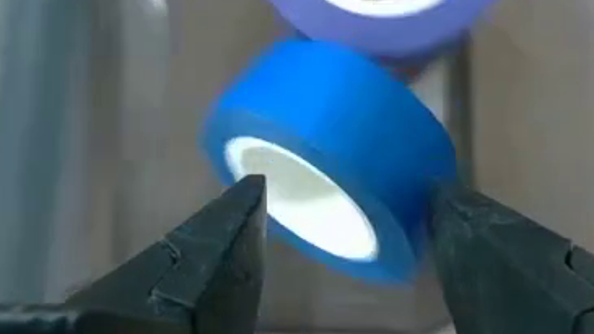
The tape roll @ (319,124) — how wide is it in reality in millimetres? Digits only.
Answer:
48
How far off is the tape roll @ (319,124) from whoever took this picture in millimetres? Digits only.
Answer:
100
